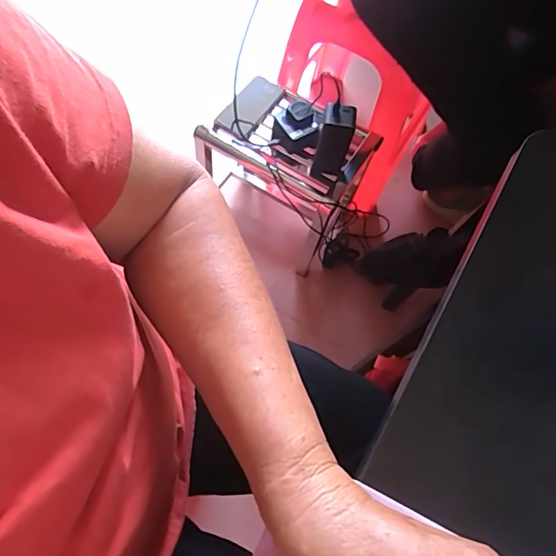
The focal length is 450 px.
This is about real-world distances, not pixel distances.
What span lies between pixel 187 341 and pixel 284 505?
0.110 m

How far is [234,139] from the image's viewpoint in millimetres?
880

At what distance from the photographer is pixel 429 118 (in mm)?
1363

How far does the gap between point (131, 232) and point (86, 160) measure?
0.258 ft

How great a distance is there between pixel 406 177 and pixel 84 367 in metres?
1.165

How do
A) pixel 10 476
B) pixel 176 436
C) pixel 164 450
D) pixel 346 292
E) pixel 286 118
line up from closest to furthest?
1. pixel 10 476
2. pixel 164 450
3. pixel 176 436
4. pixel 286 118
5. pixel 346 292

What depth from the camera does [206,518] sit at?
1.578ft

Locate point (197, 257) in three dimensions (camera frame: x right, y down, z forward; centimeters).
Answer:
(-5.1, -1.2, 27.9)

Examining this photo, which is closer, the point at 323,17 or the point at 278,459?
the point at 278,459

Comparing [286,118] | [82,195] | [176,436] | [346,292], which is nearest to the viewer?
[82,195]

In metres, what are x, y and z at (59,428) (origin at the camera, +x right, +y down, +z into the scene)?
(-0.098, 0.067, 0.194)

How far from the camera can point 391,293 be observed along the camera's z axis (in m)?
1.084

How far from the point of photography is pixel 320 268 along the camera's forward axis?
1.117 m

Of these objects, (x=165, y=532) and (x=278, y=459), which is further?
(x=165, y=532)

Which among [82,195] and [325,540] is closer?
[325,540]

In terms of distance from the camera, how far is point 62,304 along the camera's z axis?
19.3 cm

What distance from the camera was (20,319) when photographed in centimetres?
17.7

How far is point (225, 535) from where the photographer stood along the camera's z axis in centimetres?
47.5

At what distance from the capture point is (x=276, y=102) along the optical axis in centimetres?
93.7

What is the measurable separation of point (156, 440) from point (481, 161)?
36.80 inches

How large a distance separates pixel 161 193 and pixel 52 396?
0.468ft

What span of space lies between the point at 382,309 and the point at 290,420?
921 mm

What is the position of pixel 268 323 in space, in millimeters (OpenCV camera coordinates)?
(-7, 27, 267)
